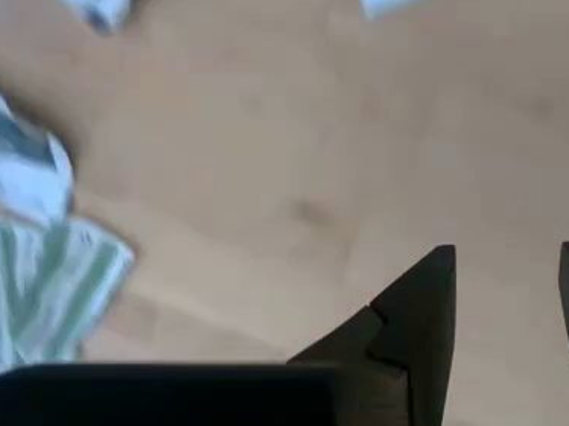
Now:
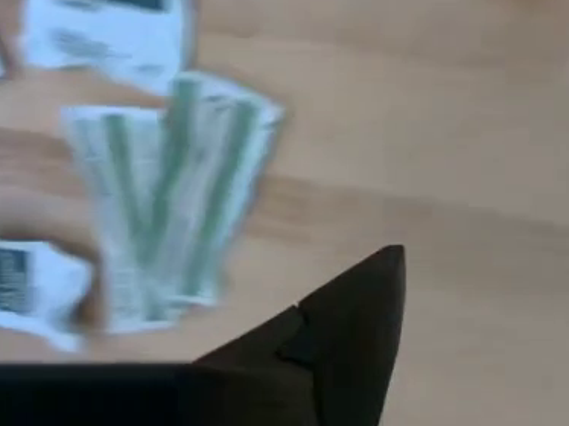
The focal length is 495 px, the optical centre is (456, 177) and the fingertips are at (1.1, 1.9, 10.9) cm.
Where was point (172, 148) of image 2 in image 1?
[49, 260]
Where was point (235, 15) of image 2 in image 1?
[104, 186]
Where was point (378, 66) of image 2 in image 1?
[208, 241]
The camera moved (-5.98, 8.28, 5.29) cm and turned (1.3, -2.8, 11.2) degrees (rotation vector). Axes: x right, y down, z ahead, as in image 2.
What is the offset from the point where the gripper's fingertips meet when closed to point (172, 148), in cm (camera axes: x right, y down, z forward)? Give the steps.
In image 1: (49, 260)
Lens distortion: small
Corrected for the turn = (49, 260) rotated by (-1.3, 2.8, -11.2) degrees = (110, 341)
Parallax in y = 341 - 148 = 193 px
Pixels from centre = 341 - 177 = 164 px
Depth = (focal length · move down - pixels from centre · move ahead) / parallax = (495 · 8.28 - 164 · 5.29) / 193 = (4098.6 - 867.56) / 193 = 3231.04 / 193 = 16.7 cm
Right of the camera = (x - centre x) · depth / focal length = (172 - 456) · 16.7 / 495 = -9.6 cm
Down from the camera = (y - centre y) · depth / focal length = (148 - 177) · 16.7 / 495 = -1.0 cm
From the fingertips = (right, down, depth) - fingertips = (-9.6, -1.0, 16.7) - (1.1, 1.9, 10.9) = (-10.7, -2.9, 5.8) cm
Between the fingers? no
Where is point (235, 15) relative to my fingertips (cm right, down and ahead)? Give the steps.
In image 1: (104, 186)
Lens distortion: small
Corrected for the turn = (104, 186) rotated by (-1.3, 2.8, -11.2) degrees = (148, 261)
Parallax in y = 261 - 15 = 246 px
Pixels from centre = 261 - 177 = 84 px
Depth = (focal length · move down - pixels from centre · move ahead) / parallax = (495 · 8.28 - 84 · 5.29) / 246 = (4098.6 - 444.36) / 246 = 3654.24 / 246 = 14.9 cm
Right of the camera = (x - centre x) · depth / focal length = (235 - 456) · 14.9 / 495 = -6.7 cm
Down from the camera = (y - centre y) · depth / focal length = (15 - 177) · 14.9 / 495 = -4.9 cm
From the fingertips = (right, down, depth) - fingertips = (-6.7, -4.9, 14.9) - (1.1, 1.9, 10.9) = (-7.8, -6.8, 4.0) cm
Between the fingers? no
